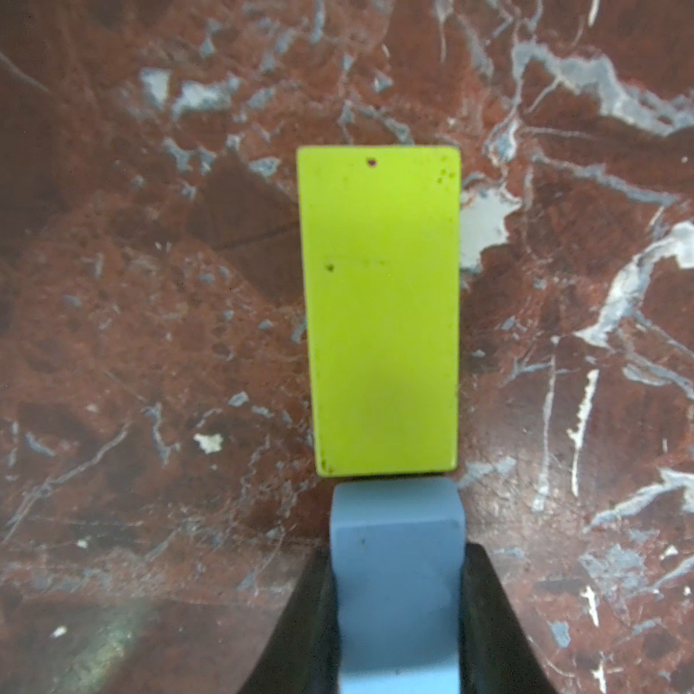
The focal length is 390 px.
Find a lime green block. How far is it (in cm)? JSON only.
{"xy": [377, 196], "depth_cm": 7.1}
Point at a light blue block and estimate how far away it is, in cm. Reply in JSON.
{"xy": [397, 521], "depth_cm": 8.0}
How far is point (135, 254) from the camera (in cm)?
8.5
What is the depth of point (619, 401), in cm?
9.8
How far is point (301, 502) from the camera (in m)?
0.098
